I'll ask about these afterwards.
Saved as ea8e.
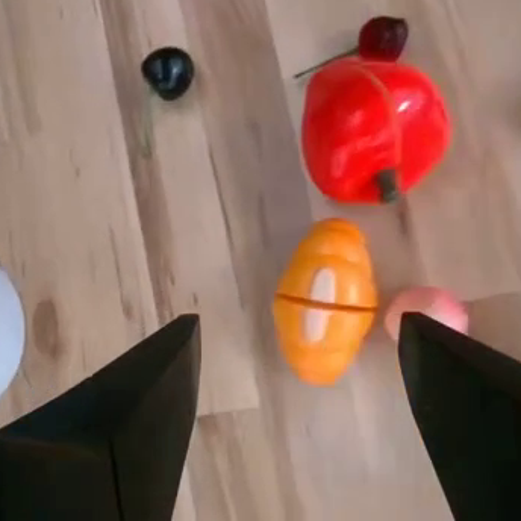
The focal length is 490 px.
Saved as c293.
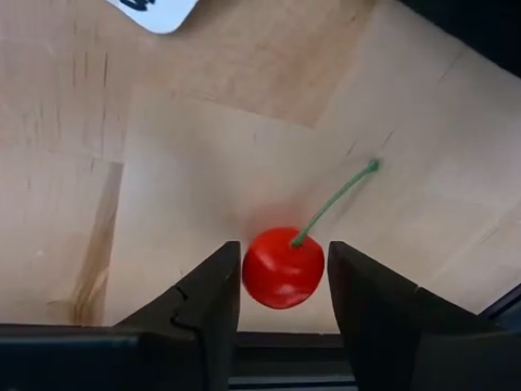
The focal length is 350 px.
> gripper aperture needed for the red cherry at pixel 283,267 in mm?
Approximately 23 millimeters.
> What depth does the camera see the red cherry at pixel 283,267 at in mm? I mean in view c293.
Depth: 99 millimeters.
